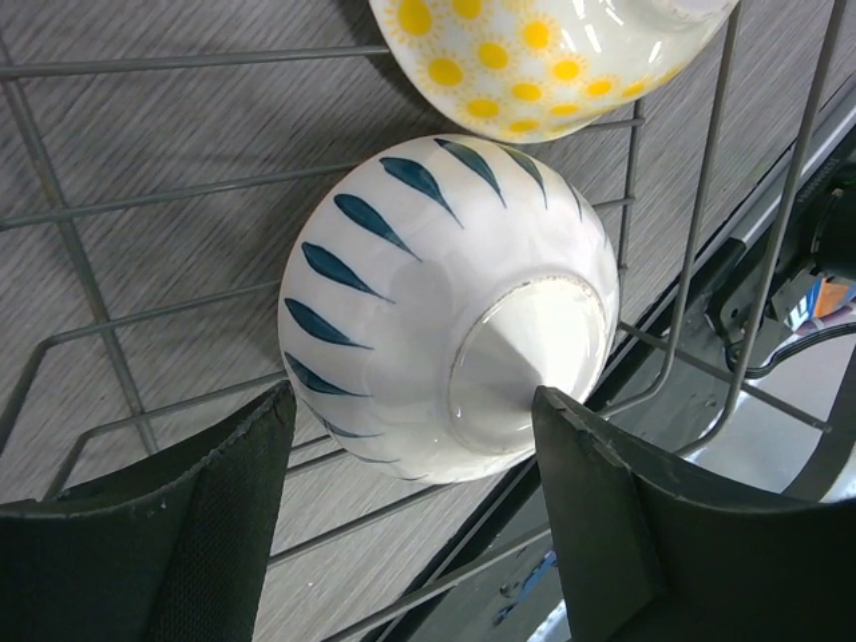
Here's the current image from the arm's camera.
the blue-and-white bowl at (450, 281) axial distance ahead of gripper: 0.3 in
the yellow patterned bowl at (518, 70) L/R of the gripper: right
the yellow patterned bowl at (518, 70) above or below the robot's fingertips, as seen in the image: above
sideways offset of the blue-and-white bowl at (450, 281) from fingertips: 0.3 in to the right
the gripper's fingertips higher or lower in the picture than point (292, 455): higher
